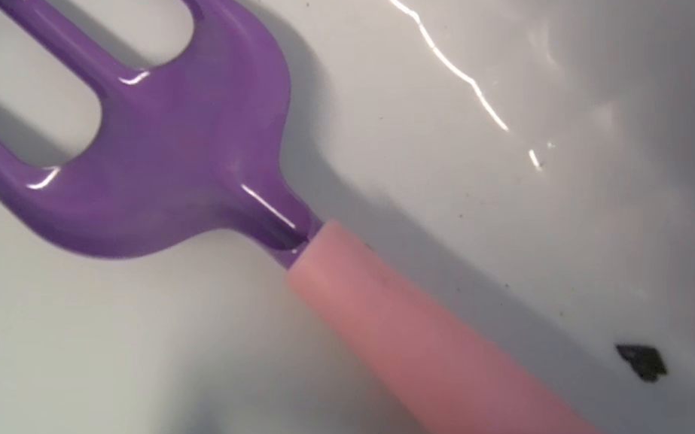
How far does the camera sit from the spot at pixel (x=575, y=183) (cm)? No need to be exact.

13 cm

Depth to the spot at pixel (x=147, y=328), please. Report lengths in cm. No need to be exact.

11 cm

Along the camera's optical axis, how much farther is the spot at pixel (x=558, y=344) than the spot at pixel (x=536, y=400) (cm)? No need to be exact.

3 cm

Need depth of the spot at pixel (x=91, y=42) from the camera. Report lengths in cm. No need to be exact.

12 cm

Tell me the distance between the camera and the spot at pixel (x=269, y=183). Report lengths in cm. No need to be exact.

12 cm

